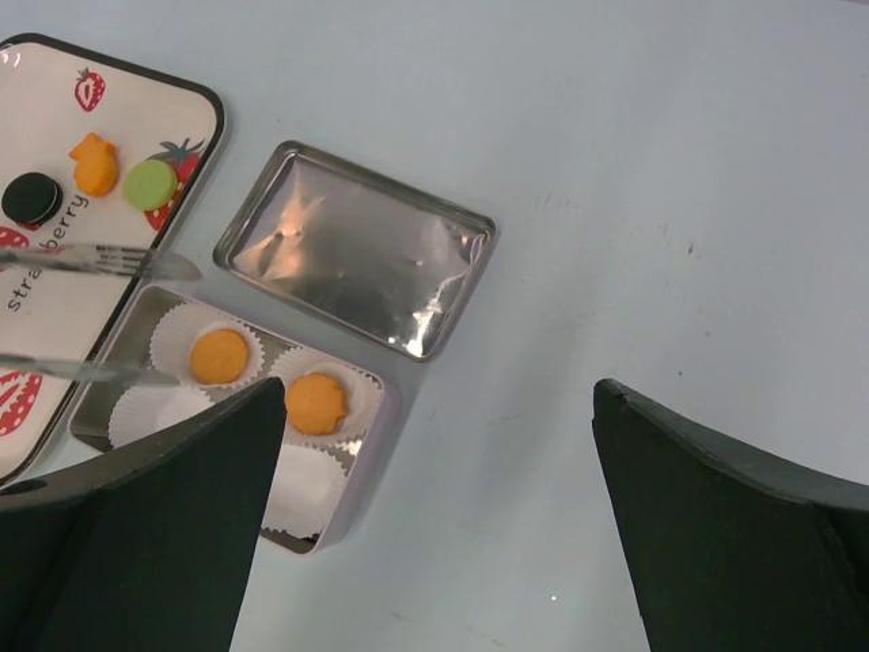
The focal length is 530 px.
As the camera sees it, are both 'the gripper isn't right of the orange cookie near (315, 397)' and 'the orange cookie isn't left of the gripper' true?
No
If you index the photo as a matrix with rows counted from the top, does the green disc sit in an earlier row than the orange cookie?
Yes
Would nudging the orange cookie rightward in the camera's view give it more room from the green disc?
Yes
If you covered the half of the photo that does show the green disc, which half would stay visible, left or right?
Right
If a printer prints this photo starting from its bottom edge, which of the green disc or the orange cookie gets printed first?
The orange cookie
